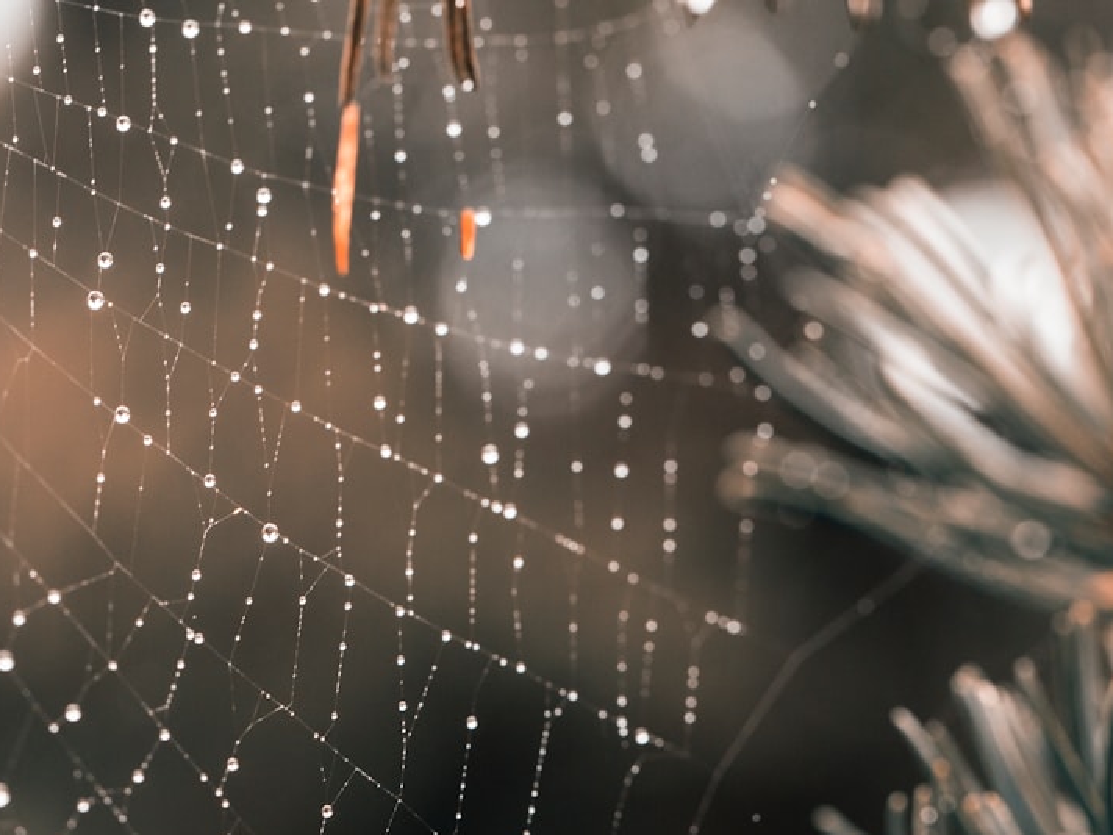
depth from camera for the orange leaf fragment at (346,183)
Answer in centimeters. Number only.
17.0
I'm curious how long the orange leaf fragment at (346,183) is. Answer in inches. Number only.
0.6
